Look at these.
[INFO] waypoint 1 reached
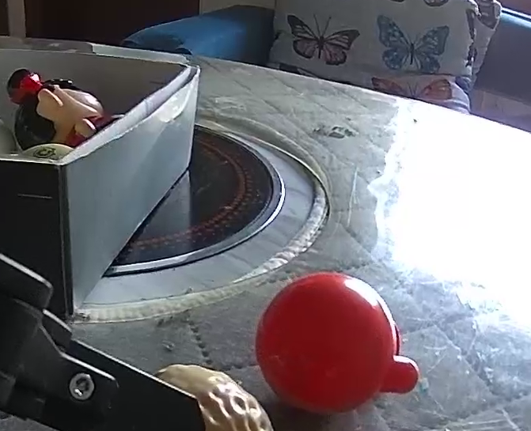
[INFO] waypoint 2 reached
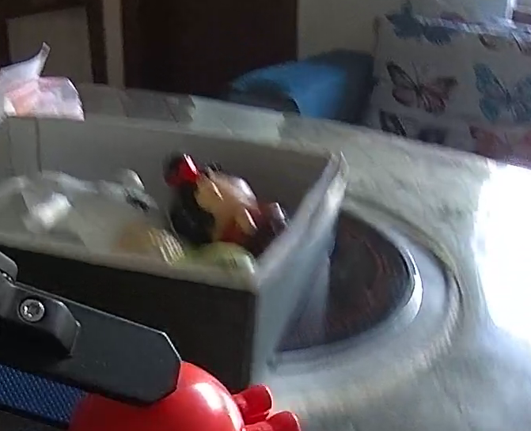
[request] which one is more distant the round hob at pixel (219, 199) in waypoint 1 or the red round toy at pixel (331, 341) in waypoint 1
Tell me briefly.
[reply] The round hob, I'd say.
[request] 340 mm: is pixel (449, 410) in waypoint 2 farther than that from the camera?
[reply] no
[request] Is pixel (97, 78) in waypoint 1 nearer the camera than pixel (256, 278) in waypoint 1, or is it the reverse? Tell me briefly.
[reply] Pixel (256, 278) in waypoint 1, I think.
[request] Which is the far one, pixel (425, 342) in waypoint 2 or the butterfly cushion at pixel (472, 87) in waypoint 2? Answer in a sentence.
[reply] The butterfly cushion at pixel (472, 87) in waypoint 2 is deeper.
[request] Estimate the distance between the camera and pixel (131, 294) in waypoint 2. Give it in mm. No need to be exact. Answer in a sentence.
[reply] I'd say 236 mm.
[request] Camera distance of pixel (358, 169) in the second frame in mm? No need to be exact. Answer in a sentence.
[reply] It's roughly 548 mm from the lens.
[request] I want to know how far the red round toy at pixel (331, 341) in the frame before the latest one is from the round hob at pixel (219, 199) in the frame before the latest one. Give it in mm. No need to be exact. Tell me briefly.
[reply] Best guess: 181 mm.
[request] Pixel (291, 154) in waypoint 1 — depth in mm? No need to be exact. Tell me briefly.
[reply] Somewhere near 418 mm.
